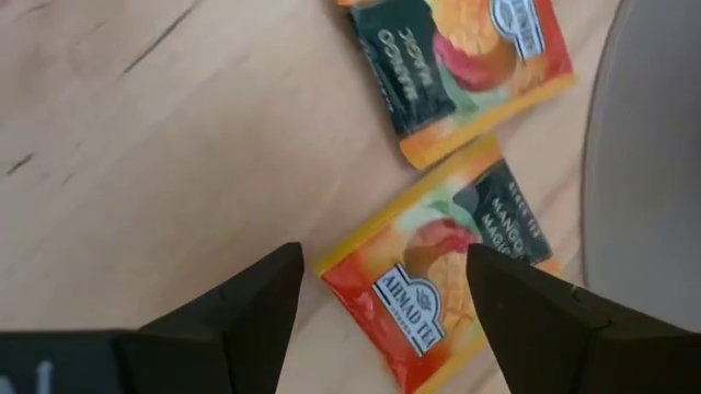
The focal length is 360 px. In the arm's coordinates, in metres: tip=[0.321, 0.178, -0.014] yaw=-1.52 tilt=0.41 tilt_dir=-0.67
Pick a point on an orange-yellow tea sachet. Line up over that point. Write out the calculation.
Orange-yellow tea sachet: pixel (392, 274)
Going straight down, the gripper lands at: (386, 261)
Gap right in the picture ~ 0.000 m
Gap up in the picture ~ -0.002 m
Picture right, in the arm's axes = (cos(yaw), sin(yaw)) = (cos(-1.52), sin(-1.52)) = (0.051, -0.999)
Picture up, in the arm's axes = (-sin(yaw), cos(yaw)) = (0.999, 0.051)
Move = gap right * picture right + gap up * picture up = 0.000 * (0.051, -0.999) + (-0.002) * (0.999, 0.051) = (-0.002, 0.000) m
Goal = tip + move = (0.321, 0.178) + (-0.002, 0.000) = (0.319, 0.178) m
Length of the move = sqrt((-0.002)**2 + 0.000**2) = 0.002 m
Lined up already (within 0.02 m)? 0.002 < 0.02, so yes
